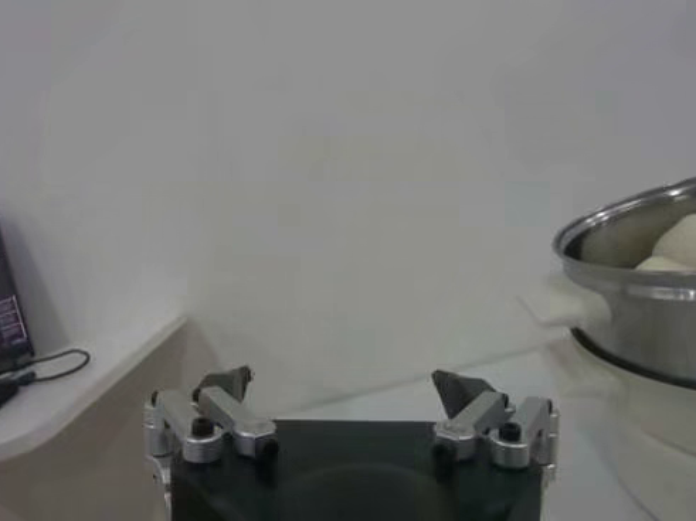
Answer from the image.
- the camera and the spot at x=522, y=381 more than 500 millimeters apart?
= yes
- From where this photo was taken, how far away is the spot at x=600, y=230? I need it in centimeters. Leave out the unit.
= 44.3
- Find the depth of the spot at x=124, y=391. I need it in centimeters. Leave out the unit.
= 76.1
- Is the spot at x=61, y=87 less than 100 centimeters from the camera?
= yes
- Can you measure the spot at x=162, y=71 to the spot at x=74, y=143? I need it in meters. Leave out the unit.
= 0.182
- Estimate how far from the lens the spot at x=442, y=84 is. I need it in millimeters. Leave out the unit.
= 643
